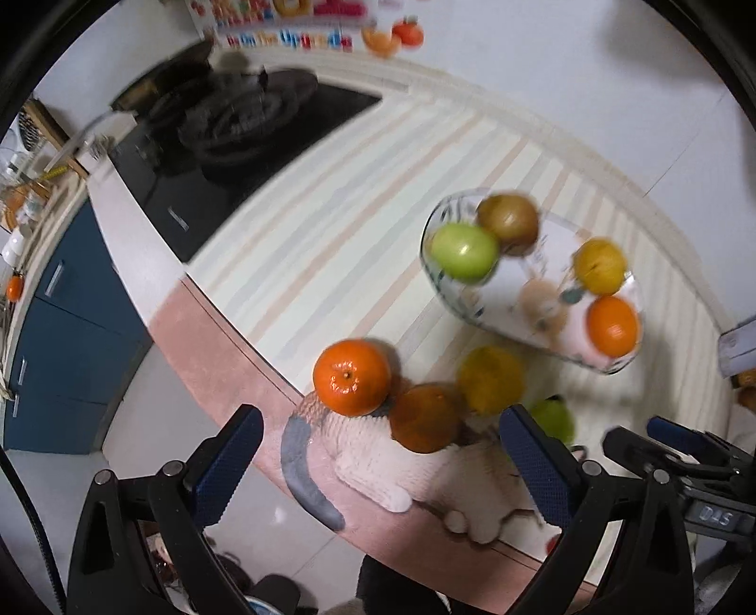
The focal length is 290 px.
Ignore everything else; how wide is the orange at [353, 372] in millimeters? 60 mm.
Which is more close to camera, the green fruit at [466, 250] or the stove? The green fruit.
